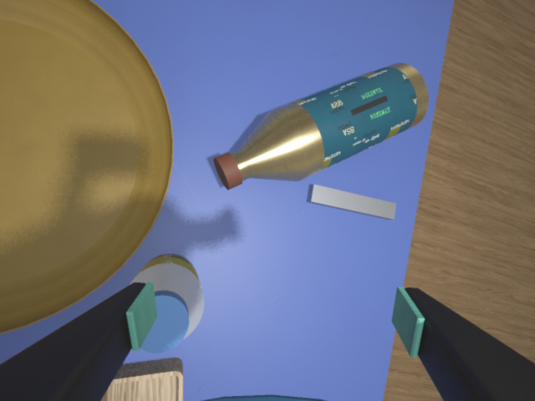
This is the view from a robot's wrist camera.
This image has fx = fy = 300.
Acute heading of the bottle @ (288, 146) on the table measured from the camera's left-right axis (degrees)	26 deg
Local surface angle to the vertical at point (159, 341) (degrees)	90 deg
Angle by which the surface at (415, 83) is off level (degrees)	5 deg
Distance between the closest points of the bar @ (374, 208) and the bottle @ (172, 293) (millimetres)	130 mm
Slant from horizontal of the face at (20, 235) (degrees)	0 deg
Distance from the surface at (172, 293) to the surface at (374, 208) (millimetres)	234 mm
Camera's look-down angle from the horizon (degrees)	74 deg
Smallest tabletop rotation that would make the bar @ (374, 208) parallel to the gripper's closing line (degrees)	10 deg
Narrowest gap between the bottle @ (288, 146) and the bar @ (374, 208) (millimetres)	16 mm
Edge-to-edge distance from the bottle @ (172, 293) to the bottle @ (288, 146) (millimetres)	70 mm
